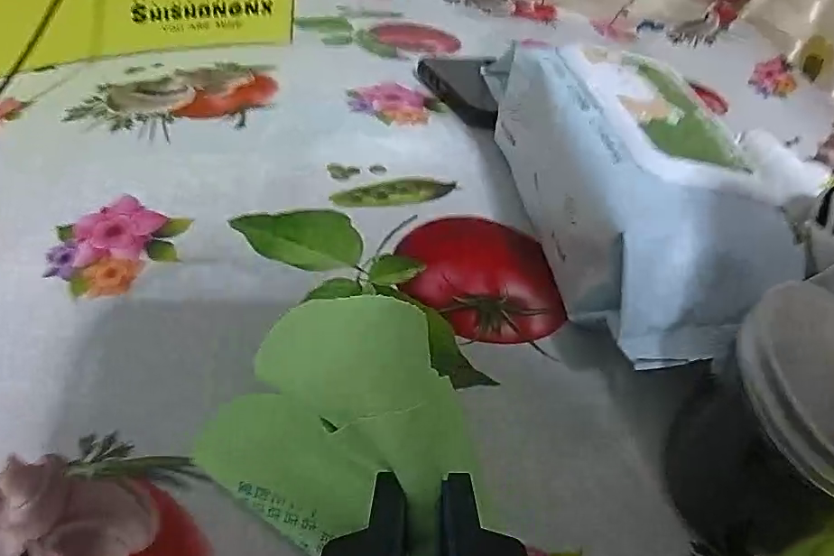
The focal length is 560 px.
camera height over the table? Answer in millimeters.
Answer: The lens's height over the table is 136 mm.
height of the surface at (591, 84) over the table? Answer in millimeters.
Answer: Relative to the table, the height of the surface at (591, 84) is 66 mm.
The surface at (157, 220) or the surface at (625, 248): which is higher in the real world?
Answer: Of the surface at (157, 220) and the surface at (625, 248), the surface at (625, 248) is higher.
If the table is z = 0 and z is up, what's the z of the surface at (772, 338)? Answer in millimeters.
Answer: Relative to the table, the height of the surface at (772, 338) is 60 mm.
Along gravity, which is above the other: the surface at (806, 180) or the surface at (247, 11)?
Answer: The one that's higher is the surface at (806, 180).
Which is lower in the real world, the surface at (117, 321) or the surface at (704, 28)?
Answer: The one that's lower is the surface at (117, 321).
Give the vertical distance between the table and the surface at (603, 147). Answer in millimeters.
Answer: Relative to the table, the height of the surface at (603, 147) is 59 mm.
